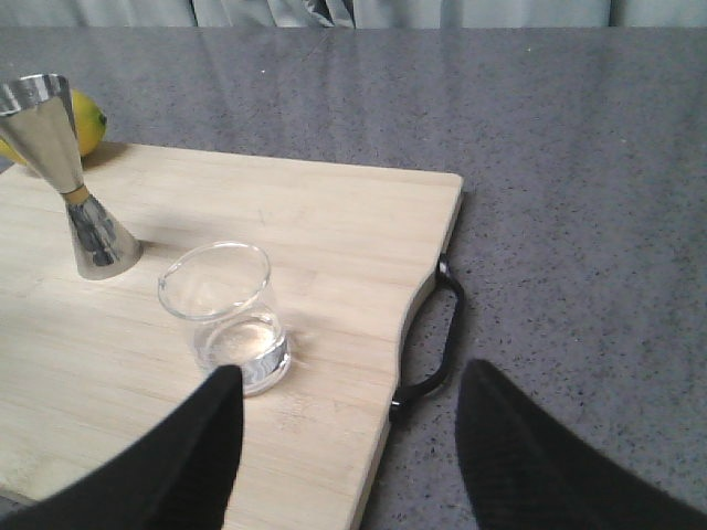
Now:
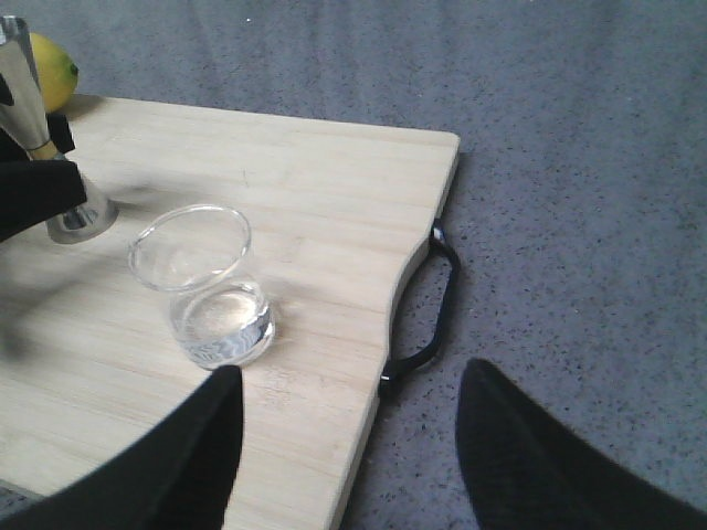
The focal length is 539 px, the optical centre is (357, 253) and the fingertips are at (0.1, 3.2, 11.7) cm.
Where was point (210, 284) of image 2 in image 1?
[231, 315]
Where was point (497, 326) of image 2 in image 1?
[502, 354]
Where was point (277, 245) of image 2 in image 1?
[293, 280]
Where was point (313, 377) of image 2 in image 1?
[327, 402]
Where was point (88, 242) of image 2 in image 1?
[115, 278]
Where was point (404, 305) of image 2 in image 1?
[413, 335]
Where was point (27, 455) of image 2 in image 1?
[58, 477]
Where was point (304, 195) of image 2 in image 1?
[317, 233]
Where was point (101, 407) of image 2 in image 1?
[127, 432]
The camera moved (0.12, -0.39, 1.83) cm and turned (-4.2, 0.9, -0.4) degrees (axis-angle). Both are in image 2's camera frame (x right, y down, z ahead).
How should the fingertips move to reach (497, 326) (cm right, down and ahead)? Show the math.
Same point in image 1: (502, 354)
Lens distortion: small
Without the rotation = (502, 354) rotated by (4.2, -0.9, 0.4) degrees = (491, 314)
Disparity in y = 314 − 326 = -12 px
Pixels from centre = 314 − 253 = 61 px
Depth = (focal length × move down − pixels from centre × move ahead) ÷ disparity = (539 × (-0.39) − 61 × 1.83) ÷ (-12) = (-210.21 − 111.63) ÷ (-12) = -321.84 ÷ (-12) = 26.8 cm
Right of the camera = (x − centre x) × depth ÷ focal length = (497 − 357) × 26.8 ÷ 539 = 7.0 cm
Down from the camera = (y − centre y) × depth ÷ focal length = (326 − 253) × 26.8 ÷ 539 = 3.6 cm
Offset = (right, down, depth) − fingertips = (7.0, 3.6, 26.8) − (0.1, 3.2, 11.7) = (6.9, 0.4, 15.1) cm
Would closing now pinch that exact spot? no
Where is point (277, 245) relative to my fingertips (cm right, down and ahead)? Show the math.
Same point in image 1: (293, 280)
Lens distortion: small
Without the rotation = (293, 280) rotated by (4.2, -0.9, 0.4) degrees = (284, 240)
Disparity in x = 284 − 277 = 7 px, too small to triangulate
Depth by eye ≈ 29.9 cm
Right of the camera = (x − centre x) × depth ÷ focal length = (277 − 357) × 29.9 ÷ 539 = -4.4 cm
Down from the camera = (y − centre y) × depth ÷ focal length = (245 − 253) × 29.9 ÷ 539 = -0.4 cm
Offset = (right, down, depth) − fingertips = (-4.4, -0.4, 29.9) − (0.1, 3.2, 11.7) = (-4.5, -3.6, 18.2) cm
Would closing now pinch that exact spot? no
